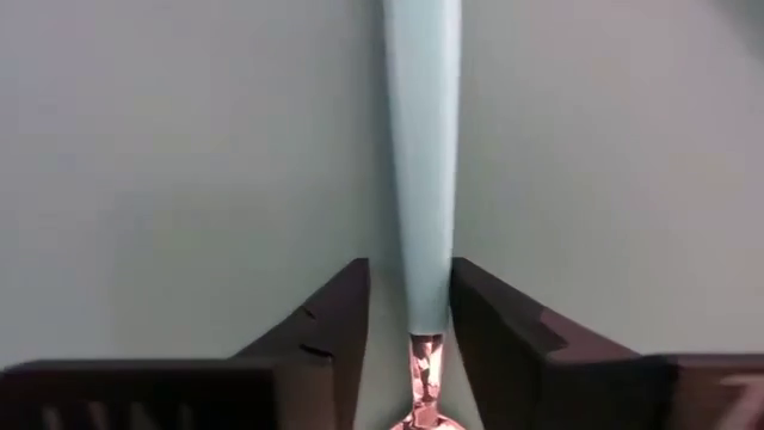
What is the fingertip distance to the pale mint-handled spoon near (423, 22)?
~6.5 cm
